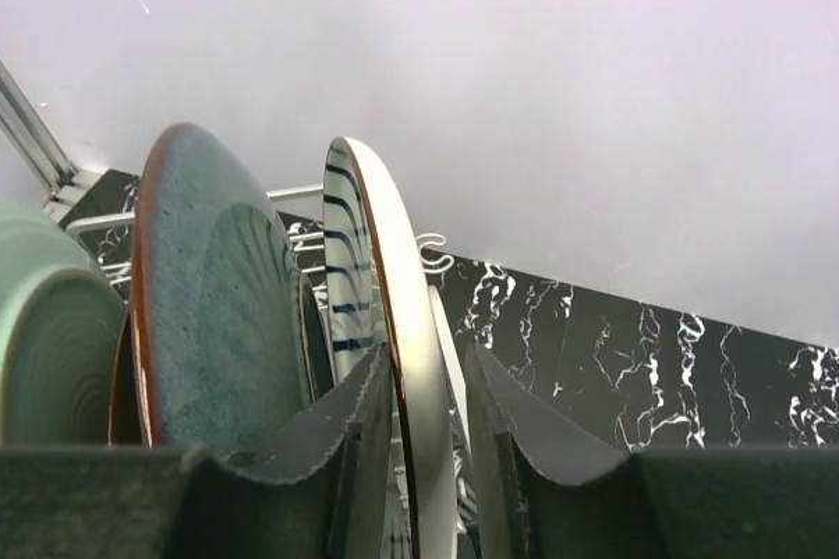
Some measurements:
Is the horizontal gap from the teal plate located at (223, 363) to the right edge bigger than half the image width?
Yes.
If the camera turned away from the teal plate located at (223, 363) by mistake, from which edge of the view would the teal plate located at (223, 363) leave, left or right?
Left.
